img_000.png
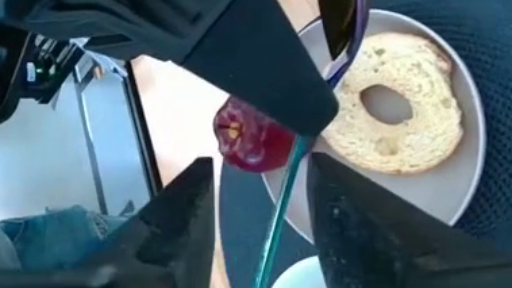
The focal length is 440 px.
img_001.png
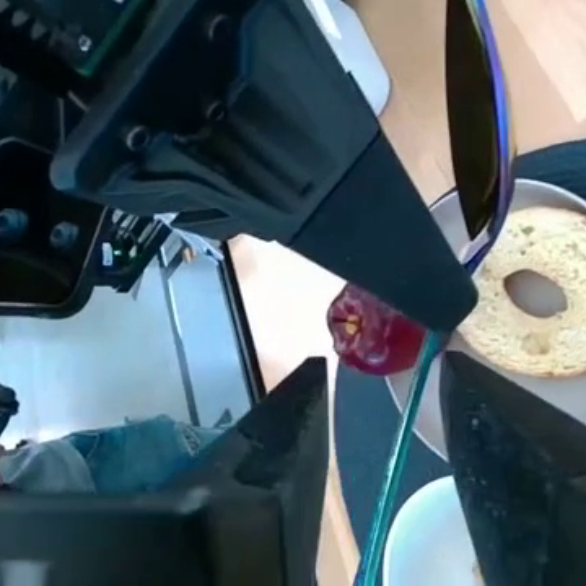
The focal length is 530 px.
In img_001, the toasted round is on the right.
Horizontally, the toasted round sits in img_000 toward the right.
